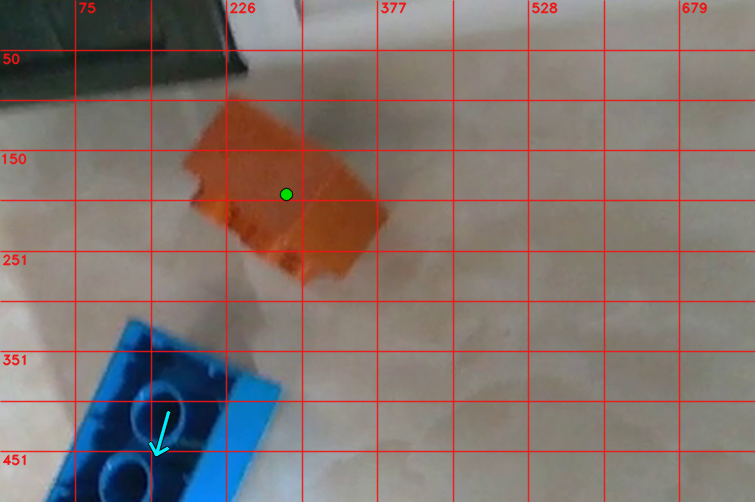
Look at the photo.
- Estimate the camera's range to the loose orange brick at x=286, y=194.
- 161 millimeters
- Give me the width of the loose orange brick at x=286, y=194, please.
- 25 millimeters
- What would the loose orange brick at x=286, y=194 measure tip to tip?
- 44 millimeters
